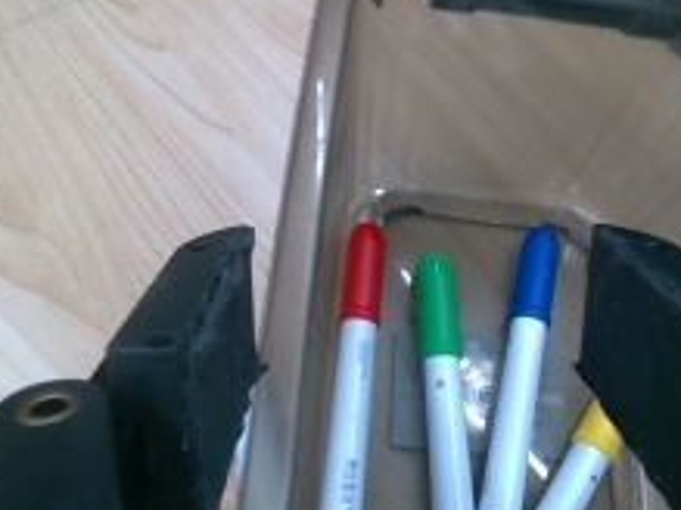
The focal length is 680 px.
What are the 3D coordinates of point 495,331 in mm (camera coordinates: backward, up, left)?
(-290, -33, -67)

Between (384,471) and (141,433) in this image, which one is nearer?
(141,433)

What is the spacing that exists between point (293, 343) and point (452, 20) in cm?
14.8

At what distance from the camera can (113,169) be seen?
12.39 inches

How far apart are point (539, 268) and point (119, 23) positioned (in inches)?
9.79

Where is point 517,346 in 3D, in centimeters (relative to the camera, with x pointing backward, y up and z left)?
(-27.1, -3.7, -7.1)

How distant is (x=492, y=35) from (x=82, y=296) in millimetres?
195

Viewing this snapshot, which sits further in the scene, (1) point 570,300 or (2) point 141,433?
(1) point 570,300

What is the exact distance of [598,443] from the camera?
254 mm

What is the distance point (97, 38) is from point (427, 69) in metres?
0.19

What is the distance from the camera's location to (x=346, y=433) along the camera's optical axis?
0.25m

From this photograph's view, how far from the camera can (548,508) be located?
0.806 ft

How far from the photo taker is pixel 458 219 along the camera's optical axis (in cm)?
31.5

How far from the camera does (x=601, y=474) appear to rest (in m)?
0.25

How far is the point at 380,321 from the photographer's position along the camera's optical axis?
0.29 metres

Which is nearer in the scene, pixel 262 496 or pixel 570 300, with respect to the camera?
pixel 262 496

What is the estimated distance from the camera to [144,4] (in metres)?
0.36
